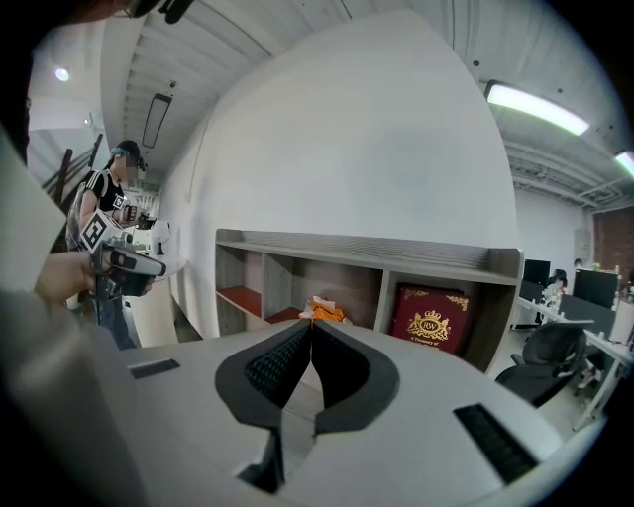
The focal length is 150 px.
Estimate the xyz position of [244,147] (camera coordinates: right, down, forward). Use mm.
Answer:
(-384, -563, 687)

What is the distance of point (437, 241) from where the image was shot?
300 mm

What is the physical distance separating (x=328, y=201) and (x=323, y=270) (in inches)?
8.47

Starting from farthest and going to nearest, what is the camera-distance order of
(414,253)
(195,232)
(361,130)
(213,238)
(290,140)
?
(195,232) > (213,238) > (290,140) > (361,130) > (414,253)

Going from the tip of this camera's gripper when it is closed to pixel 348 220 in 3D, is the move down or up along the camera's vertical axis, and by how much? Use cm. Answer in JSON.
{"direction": "up", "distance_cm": 13.4}

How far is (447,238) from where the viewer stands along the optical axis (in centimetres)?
28.7

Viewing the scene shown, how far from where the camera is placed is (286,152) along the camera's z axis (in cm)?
52.8

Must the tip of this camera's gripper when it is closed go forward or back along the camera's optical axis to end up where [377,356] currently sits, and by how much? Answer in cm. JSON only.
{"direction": "back", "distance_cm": 5.3}

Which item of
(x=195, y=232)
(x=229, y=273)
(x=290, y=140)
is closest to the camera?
(x=290, y=140)

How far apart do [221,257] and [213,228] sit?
1.245ft

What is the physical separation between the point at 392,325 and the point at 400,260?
163mm

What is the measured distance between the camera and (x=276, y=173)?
55.1 centimetres

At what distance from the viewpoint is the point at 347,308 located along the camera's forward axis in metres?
0.42

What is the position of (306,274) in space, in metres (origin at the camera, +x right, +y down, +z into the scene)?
(-0.024, 0.087, 0.494)

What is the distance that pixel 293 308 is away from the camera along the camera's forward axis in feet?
1.67

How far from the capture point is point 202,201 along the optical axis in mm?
950

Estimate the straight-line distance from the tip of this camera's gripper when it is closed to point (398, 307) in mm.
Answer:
305

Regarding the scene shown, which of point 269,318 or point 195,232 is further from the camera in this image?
point 195,232

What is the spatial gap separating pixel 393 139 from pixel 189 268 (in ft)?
5.33

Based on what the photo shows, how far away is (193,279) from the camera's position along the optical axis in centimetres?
105.7

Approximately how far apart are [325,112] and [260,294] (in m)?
0.77

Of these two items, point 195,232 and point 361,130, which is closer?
point 361,130

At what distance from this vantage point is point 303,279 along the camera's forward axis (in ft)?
1.64

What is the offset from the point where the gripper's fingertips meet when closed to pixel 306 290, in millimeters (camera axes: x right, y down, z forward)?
(-17, 89, 387)

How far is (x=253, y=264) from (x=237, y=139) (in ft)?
2.56

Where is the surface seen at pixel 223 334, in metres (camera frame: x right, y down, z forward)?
(-0.428, 0.405, 0.587)
